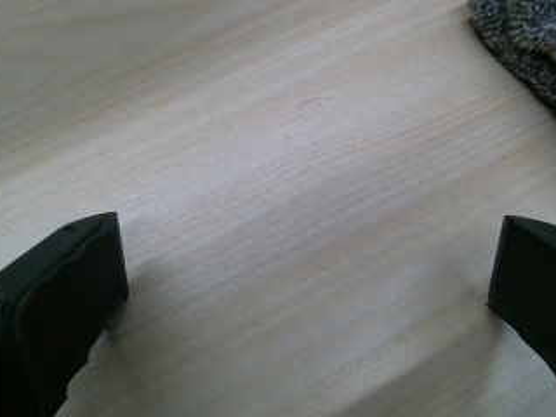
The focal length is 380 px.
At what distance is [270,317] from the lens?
0.317ft

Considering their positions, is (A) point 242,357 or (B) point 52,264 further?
(A) point 242,357

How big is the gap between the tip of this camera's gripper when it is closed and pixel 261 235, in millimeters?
15

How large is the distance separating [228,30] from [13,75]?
0.08 metres

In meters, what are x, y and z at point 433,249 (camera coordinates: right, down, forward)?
(0.043, 0.011, 0.105)

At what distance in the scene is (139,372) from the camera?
3.58 inches

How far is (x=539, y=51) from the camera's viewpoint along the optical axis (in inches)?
5.04

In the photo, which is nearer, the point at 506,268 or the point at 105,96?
the point at 506,268

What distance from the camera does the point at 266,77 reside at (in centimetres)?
13.0

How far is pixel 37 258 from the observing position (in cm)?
6.6

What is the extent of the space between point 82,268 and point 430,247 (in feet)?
0.28

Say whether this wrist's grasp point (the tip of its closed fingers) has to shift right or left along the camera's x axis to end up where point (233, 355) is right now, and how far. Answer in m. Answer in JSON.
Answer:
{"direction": "left", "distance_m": 0.019}

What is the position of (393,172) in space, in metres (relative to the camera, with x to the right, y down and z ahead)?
(0.035, -0.011, 0.115)

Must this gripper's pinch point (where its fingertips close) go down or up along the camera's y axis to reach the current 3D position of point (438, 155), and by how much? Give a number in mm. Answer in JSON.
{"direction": "up", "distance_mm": 24}

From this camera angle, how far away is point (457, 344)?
0.311 ft

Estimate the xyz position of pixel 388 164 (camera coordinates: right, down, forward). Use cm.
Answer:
(3.4, -1.4, 11.6)

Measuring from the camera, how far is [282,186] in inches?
4.42

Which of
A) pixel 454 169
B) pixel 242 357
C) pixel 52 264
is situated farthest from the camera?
pixel 454 169

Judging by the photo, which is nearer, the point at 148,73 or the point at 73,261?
the point at 73,261

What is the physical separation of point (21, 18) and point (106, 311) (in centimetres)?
12.9

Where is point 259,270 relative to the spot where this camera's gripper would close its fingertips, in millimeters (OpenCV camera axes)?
(-13, 9, -12)

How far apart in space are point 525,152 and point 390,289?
0.07 m

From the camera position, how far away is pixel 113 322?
9.5 cm

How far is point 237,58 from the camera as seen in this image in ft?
0.44

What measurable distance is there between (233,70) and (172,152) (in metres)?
0.04

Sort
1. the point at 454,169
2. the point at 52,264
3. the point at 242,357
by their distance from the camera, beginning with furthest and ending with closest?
the point at 454,169
the point at 242,357
the point at 52,264

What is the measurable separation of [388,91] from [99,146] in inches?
3.79
